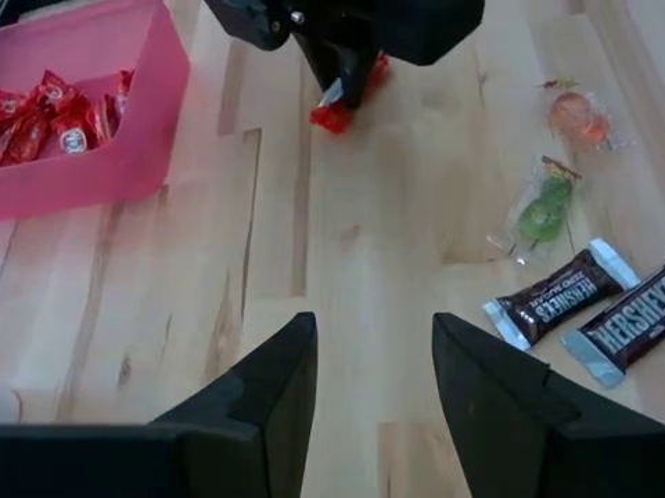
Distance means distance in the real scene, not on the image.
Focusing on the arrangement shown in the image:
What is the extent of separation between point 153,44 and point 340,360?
30.0 cm

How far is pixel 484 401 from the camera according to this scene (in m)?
0.077

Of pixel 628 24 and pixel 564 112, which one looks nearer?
pixel 564 112

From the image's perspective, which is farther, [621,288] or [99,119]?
[99,119]

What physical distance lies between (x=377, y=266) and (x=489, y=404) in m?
0.217

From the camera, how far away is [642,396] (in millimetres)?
221

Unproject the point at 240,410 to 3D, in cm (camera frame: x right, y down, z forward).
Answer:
(-1.3, 2.2, 6.1)

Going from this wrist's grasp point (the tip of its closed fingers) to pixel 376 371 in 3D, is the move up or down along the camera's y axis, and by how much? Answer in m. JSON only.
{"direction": "down", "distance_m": 0.051}

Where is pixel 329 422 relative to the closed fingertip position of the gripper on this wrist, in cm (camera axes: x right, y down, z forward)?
(-1.3, 7.9, 14.5)

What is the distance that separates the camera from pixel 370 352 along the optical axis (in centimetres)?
26.7

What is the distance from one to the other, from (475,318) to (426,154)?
0.126m

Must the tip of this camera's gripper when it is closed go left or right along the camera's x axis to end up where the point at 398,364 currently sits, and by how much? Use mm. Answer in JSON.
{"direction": "right", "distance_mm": 27}

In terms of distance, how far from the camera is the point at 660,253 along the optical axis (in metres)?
0.250

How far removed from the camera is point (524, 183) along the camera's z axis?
0.292 m

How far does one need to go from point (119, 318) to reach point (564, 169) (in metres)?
0.319

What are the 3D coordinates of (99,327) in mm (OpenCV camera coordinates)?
(-170, 57, 325)

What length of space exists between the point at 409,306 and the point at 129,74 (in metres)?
0.335

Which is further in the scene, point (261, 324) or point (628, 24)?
point (628, 24)

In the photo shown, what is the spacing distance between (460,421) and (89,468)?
0.229 feet

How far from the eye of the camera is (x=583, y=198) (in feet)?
0.907

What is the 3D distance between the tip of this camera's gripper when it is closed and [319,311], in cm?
18.0

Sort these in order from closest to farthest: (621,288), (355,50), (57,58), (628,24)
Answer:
(621,288) < (355,50) < (628,24) < (57,58)

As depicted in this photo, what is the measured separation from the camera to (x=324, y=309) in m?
0.287

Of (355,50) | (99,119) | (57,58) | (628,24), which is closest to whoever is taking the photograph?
(355,50)

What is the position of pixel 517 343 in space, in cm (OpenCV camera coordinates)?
(10.2, 5.2, 24.5)

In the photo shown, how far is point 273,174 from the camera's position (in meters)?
0.350

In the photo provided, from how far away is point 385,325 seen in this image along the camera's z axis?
0.891ft
